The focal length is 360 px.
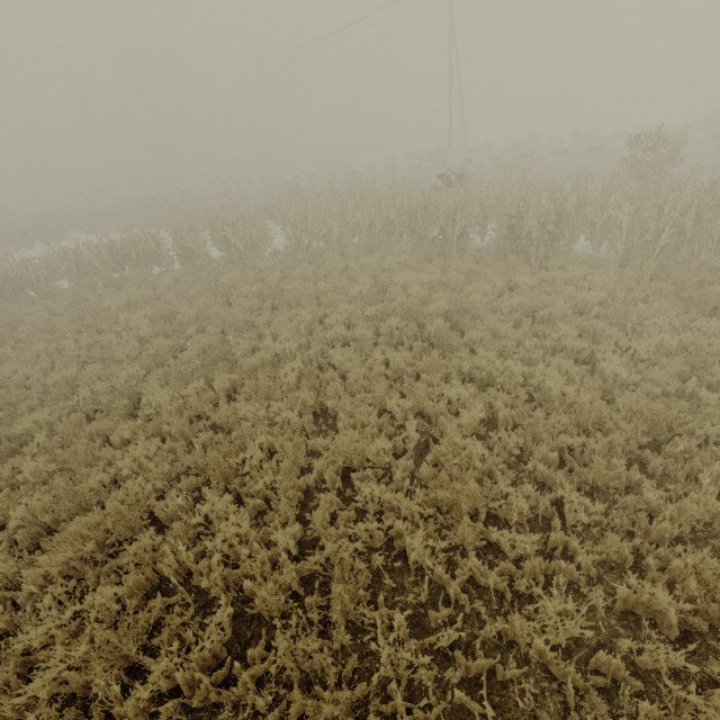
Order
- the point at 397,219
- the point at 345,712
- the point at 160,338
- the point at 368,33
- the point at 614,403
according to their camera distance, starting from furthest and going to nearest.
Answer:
the point at 368,33
the point at 397,219
the point at 160,338
the point at 614,403
the point at 345,712

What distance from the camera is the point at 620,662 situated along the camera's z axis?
124 inches

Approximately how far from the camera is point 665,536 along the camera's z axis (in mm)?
4082

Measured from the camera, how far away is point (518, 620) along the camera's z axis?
3.45 m

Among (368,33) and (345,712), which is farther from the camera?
(368,33)

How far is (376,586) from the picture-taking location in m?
4.25

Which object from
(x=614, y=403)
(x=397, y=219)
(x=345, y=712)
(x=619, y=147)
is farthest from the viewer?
(x=619, y=147)

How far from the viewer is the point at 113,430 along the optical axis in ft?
23.4

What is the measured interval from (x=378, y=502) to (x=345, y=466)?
2.49ft

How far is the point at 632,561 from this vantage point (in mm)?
4082

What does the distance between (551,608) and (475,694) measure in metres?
1.07

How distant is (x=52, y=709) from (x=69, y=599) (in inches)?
57.1

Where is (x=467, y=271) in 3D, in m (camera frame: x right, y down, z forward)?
(3.17, -2.61, 10.62)

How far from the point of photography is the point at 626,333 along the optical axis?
23.3 feet

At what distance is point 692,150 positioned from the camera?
70.9ft

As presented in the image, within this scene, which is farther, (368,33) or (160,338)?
(368,33)

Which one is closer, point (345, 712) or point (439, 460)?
point (345, 712)

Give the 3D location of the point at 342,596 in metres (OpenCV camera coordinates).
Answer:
(-0.18, 2.51, 3.81)

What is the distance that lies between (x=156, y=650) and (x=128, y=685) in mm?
337
